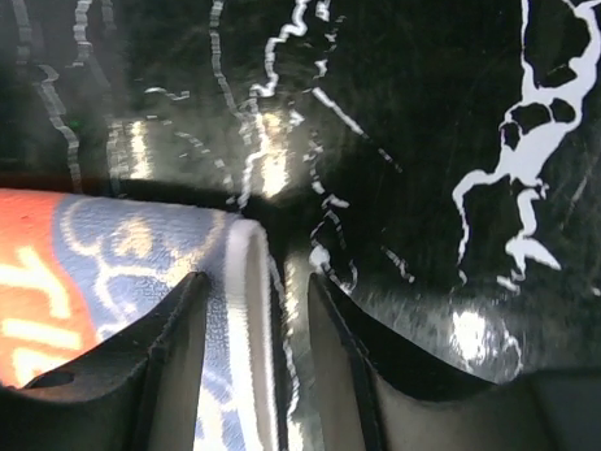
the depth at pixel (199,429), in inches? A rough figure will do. 7
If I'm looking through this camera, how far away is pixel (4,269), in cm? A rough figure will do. 18
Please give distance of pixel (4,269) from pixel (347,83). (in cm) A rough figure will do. 14
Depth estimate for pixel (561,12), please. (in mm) 115
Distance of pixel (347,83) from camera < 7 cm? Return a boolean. False
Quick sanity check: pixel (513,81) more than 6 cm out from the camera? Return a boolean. True
